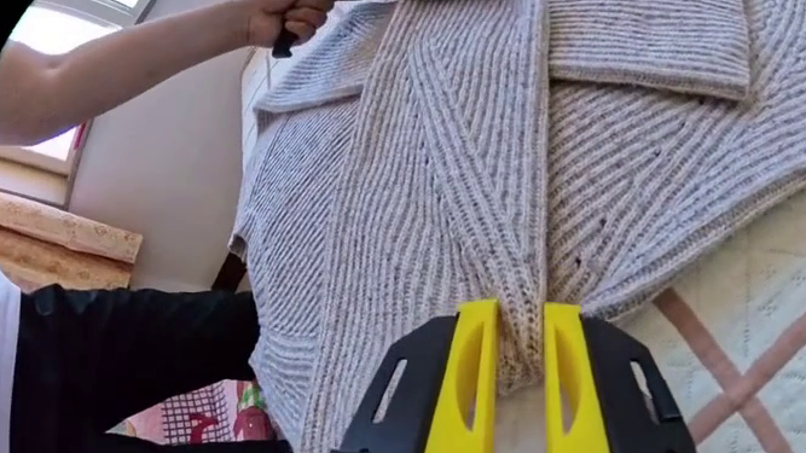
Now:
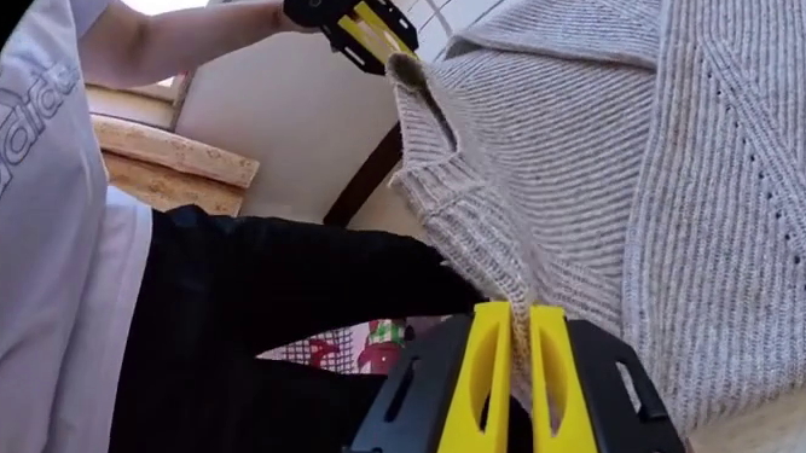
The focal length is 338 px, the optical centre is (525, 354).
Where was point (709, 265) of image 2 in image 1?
[375, 272]
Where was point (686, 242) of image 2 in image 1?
[361, 255]
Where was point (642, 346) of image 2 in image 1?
[328, 376]
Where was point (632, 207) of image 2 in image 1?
[329, 237]
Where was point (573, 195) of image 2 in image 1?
[299, 236]
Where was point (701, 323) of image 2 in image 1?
[369, 338]
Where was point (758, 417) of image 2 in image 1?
hidden
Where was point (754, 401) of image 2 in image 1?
hidden
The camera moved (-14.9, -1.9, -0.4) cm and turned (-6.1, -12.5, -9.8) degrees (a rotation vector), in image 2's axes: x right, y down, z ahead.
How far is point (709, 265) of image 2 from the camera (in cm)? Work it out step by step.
In image 1: (375, 272)
Lens distortion: too large to triangulate
Depth ≈ 19.3 cm
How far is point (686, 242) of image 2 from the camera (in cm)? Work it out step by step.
In image 1: (361, 255)
Lens distortion: too large to triangulate
Depth ≈ 20.0 cm
